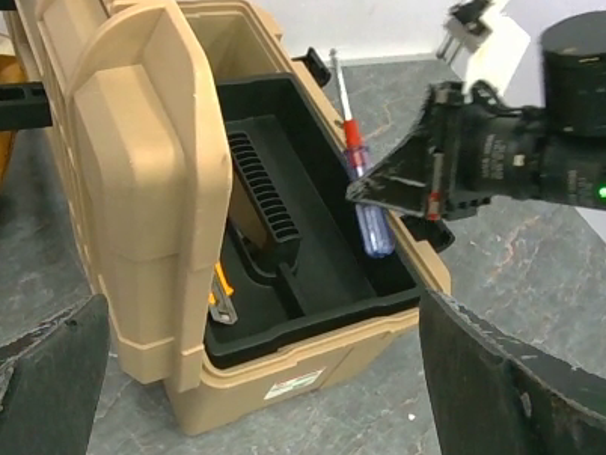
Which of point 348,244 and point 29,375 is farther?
point 348,244

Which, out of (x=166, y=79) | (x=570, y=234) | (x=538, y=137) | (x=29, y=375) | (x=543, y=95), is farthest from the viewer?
(x=570, y=234)

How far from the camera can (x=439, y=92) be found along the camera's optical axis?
0.422m

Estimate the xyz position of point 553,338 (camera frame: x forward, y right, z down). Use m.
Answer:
(0.753, 0.313, 0.139)

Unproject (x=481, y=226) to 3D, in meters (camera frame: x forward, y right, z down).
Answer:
(0.845, 0.250, -0.001)

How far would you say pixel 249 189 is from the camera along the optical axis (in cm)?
50.9

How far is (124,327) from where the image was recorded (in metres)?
0.309

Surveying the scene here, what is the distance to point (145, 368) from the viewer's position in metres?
0.339

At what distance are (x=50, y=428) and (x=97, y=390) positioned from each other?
0.099 feet

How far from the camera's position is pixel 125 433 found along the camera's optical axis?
524 millimetres

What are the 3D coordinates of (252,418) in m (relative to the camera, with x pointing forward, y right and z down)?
(0.569, -0.049, 0.185)

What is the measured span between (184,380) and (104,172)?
0.179 m

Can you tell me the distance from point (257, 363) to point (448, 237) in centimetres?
25.6

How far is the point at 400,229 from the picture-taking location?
535mm

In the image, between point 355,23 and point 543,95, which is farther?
point 355,23

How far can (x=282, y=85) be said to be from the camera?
62.2cm

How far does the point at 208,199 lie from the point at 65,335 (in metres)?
0.105

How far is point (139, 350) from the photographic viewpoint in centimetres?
32.0

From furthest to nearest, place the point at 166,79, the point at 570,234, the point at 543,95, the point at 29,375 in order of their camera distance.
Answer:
1. the point at 570,234
2. the point at 543,95
3. the point at 166,79
4. the point at 29,375

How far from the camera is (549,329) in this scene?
762 millimetres

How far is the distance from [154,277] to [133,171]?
72 millimetres

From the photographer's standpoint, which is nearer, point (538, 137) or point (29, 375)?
point (29, 375)

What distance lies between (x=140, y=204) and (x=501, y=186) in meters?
0.279
